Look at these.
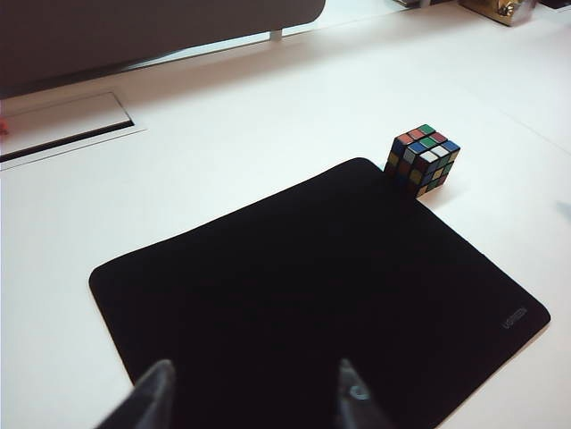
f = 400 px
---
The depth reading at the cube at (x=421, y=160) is 0.473m.
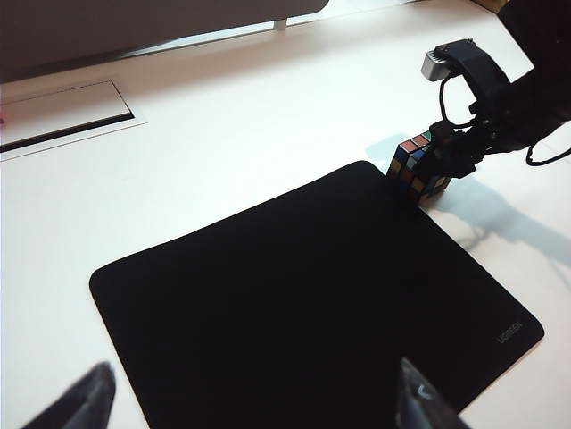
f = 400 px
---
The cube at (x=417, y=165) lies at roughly 0.478m from the camera.
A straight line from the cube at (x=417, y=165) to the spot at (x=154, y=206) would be 0.309m long.
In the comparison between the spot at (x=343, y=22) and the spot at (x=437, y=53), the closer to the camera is the spot at (x=437, y=53).
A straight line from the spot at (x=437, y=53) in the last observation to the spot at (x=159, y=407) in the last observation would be 0.424m long.
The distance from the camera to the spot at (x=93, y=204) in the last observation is 0.450m.
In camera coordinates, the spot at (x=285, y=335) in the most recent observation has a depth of 0.379m.
